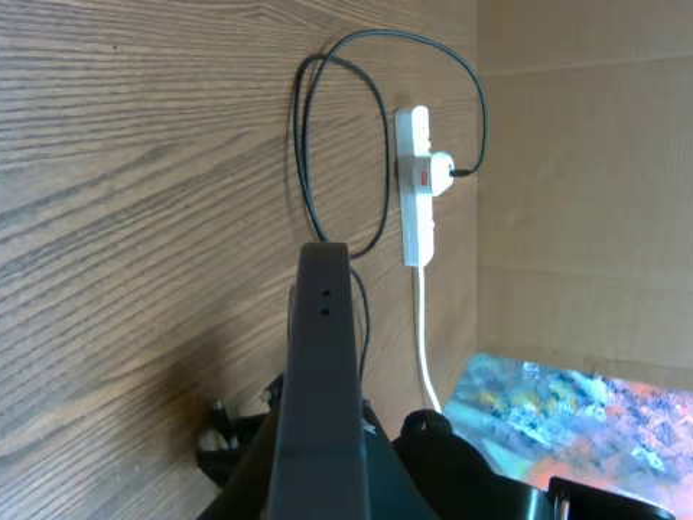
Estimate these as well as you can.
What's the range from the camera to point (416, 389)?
Estimated at 73.2 cm.
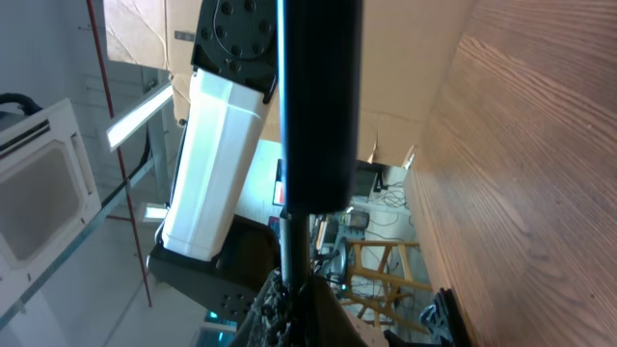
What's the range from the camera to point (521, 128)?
Estimated at 43.8 cm.
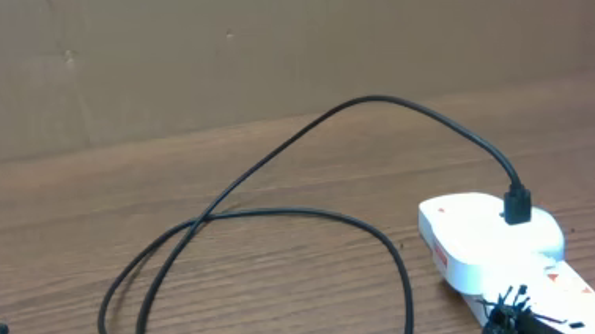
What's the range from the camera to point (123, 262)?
Estimated at 43.2 cm.
